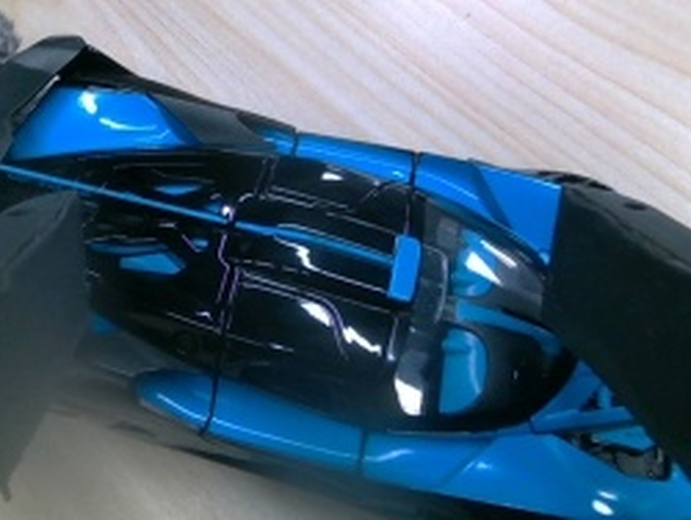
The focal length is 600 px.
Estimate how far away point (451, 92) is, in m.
0.161
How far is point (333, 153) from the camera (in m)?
0.113
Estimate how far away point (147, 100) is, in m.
0.121
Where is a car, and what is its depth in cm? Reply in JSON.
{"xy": [316, 264], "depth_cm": 10.2}
